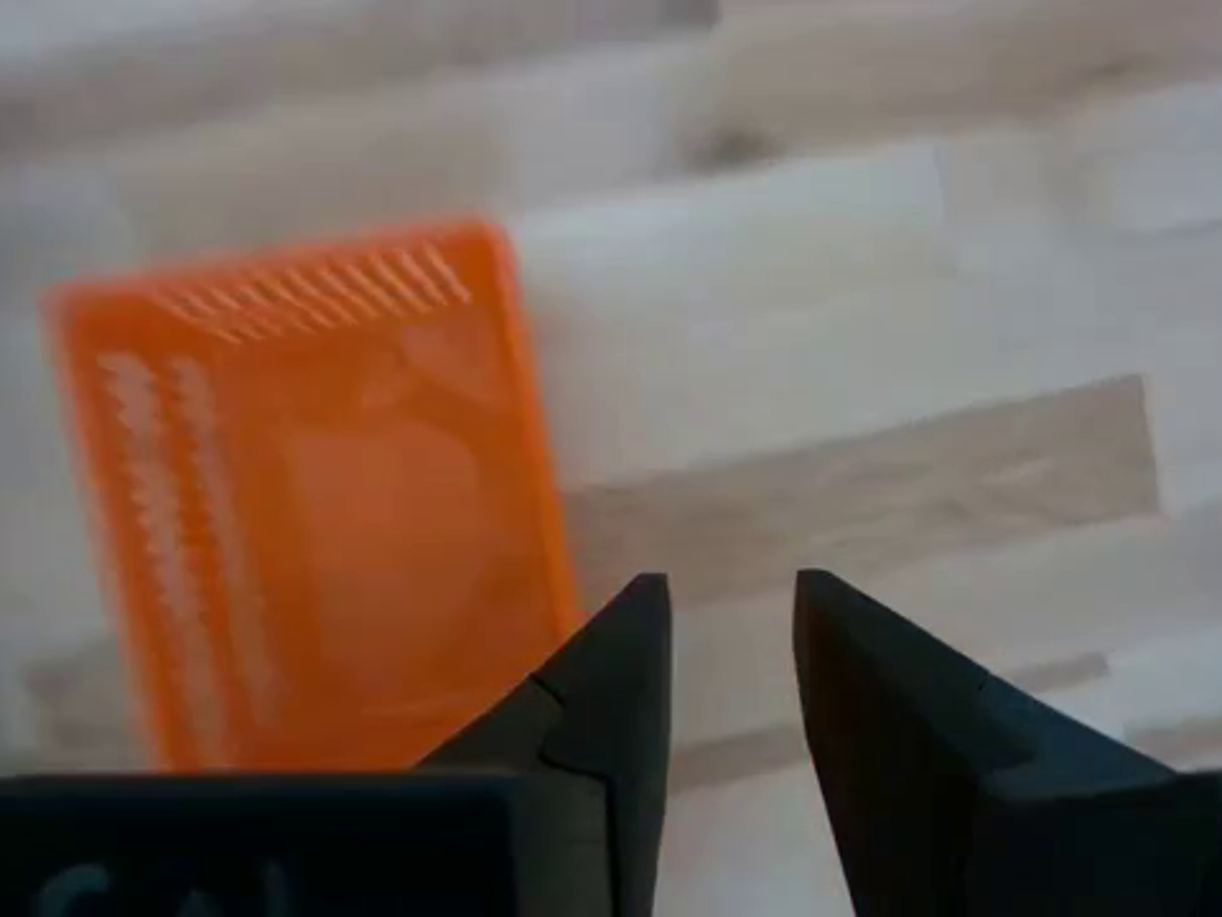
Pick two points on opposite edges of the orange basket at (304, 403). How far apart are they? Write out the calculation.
Real size ≈ 13.7 cm
Opposite edges: (108, 551), (549, 468)
Size in pixels = √((549 - 108)² + (551 - 468)²) = 449 px
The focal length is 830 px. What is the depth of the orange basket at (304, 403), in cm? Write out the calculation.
Distance = focal length · real size / size in pixels = 830 · 13.7 / 449 = 25.3 cm
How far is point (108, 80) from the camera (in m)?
0.244
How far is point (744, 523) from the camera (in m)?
0.267
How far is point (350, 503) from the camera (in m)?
0.254
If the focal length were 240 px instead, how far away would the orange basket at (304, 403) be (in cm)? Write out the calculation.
Distance = focal length · real size / size in pixels = 240 · 13.7 / 449 = 7.3 cm
